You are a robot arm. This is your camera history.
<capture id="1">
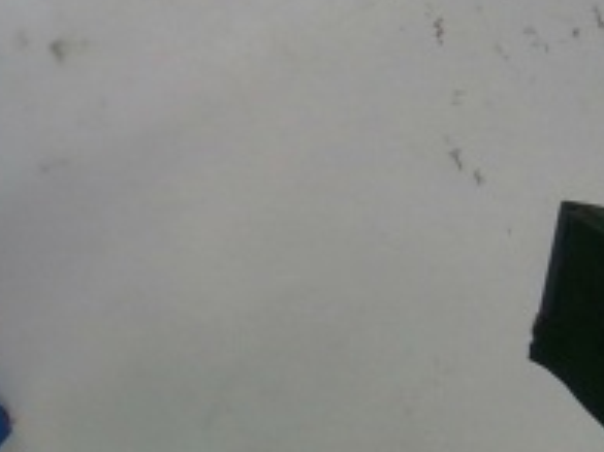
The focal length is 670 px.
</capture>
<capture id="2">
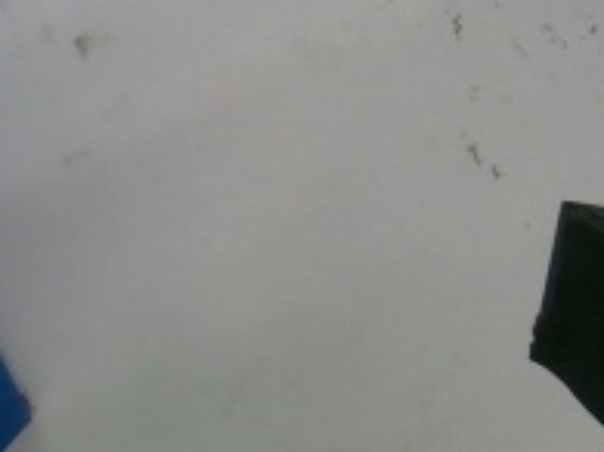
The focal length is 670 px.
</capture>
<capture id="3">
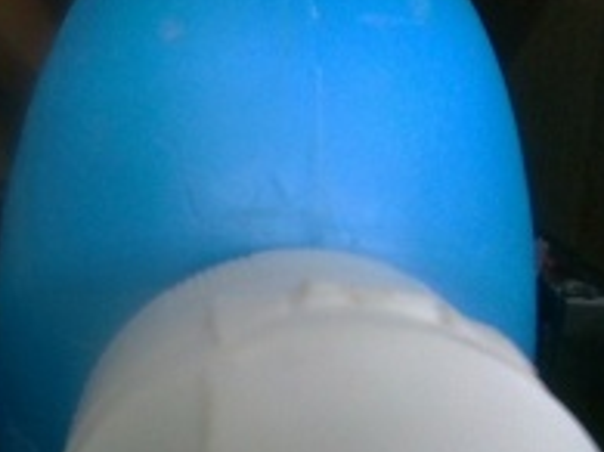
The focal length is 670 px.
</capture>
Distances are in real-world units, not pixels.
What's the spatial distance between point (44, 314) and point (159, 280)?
distance from point (44, 314) to point (159, 280) is roughly 1.4 centimetres
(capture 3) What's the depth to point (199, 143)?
The camera is separated from point (199, 143) by 6.9 centimetres.
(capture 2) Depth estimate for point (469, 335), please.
The z-distance from the camera to point (469, 335) is 25.7 centimetres.
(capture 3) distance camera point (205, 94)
Measured from the camera, point (205, 94) is 7.0 centimetres away.
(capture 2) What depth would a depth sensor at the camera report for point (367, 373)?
The camera sees point (367, 373) at a depth of 25.4 centimetres.
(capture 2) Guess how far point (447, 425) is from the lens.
The camera is separated from point (447, 425) by 25.9 centimetres.
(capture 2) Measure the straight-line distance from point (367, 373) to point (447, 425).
The straight-line distance between point (367, 373) and point (447, 425) is 3.4 centimetres.
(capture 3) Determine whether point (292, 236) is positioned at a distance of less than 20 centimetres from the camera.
Yes
